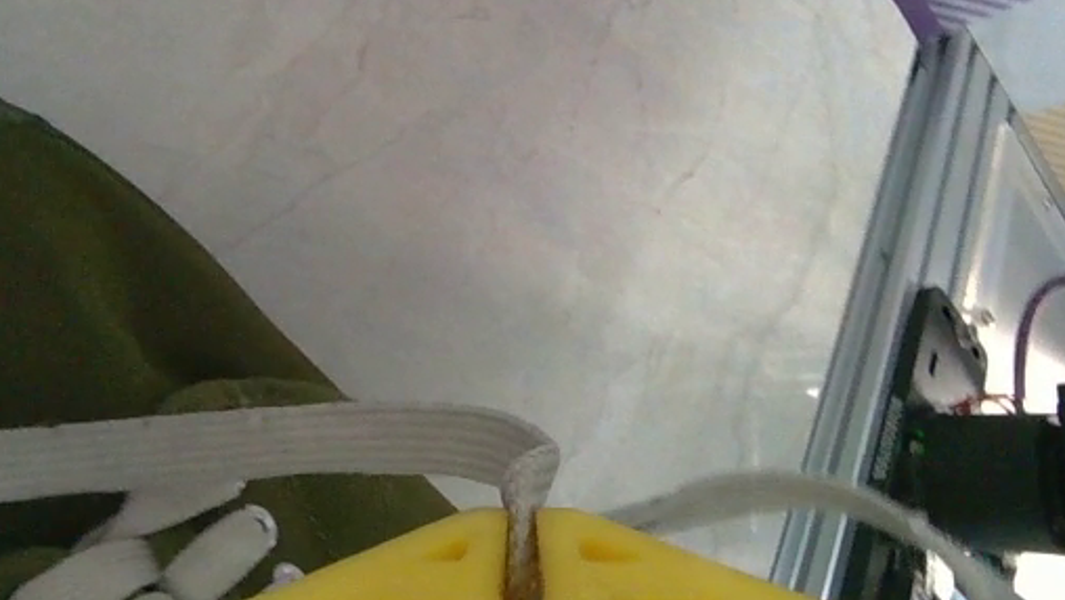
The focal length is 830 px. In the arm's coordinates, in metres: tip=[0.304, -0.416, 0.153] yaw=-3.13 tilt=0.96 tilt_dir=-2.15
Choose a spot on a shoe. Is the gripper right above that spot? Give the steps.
Shoe: at (30, 326)
Where the gripper would land: (274, 532)
Gap right in the image ~ -0.041 m
Gap up in the image ~ 0.034 m
Image right, in the arm's axes = (cos(yaw), sin(yaw)) = (cos(-3.13), sin(-3.13)) = (-1.000, -0.012)
Image up, in the arm's axes = (-sin(yaw), cos(yaw)) = (0.012, -1.000)
Move = gap right * image right + gap up * image up = -0.041 * (-1.000, -0.012) + 0.034 * (0.012, -1.000) = (0.041, -0.034) m
Goal = tip + move = (0.304, -0.416) + (0.041, -0.034) = (0.345, -0.450) m
Distance to move = sqrt(0.041**2 + (-0.034)**2) = 0.053 m
Lined up (within 0.02 m)? 0.053 >= 0.02, so no
